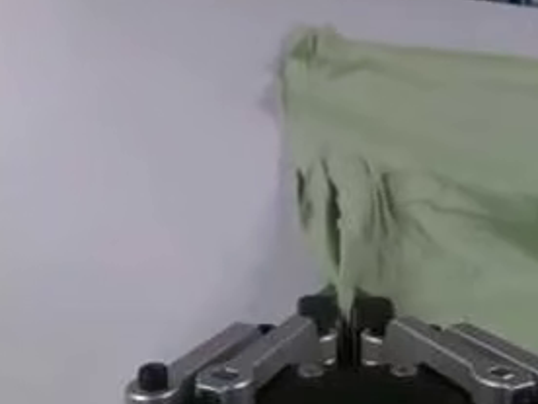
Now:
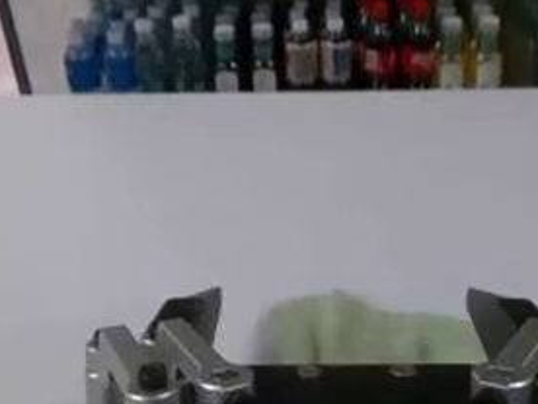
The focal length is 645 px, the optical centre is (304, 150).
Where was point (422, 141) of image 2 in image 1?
[341, 5]
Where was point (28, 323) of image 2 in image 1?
[104, 45]
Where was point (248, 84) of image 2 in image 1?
hidden
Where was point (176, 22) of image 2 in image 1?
out of view
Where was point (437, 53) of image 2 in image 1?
hidden
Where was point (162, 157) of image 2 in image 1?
out of view
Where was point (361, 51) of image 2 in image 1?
out of view
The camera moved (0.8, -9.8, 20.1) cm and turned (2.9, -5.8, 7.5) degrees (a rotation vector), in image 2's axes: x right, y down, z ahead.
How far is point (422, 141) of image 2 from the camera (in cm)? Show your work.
In image 1: (341, 5)
Lens distortion: small
Corrected for the turn = (341, 5) rotated by (-2.9, 5.8, -7.5) degrees = (389, 30)
Shift in y = 30 - 141 = -111 px
Pixels from centre = 30 - 150 = -120 px
Depth = (focal length · move down - pixels from centre · move ahead) / shift = (645 · (-9.8) - (-120) · 20.1) / (-111) = (-6321 - (-2412)) / (-111) = -3909 / (-111) = 35.2 cm
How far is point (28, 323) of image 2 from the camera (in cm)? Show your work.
In image 1: (104, 45)
Lens distortion: small
Corrected for the turn = (104, 45) rotated by (-2.9, 5.8, -7.5) degrees = (165, 102)
Shift in y = 102 - 323 = -221 px
Pixels from centre = 102 - 150 = -48 px
Depth = (focal length · move down - pixels from centre · move ahead) / shift = (645 · (-9.8) - (-48) · 20.1) / (-221) = (-6321 - (-964.8)) / (-221) = -5356.2 / (-221) = 24.2 cm
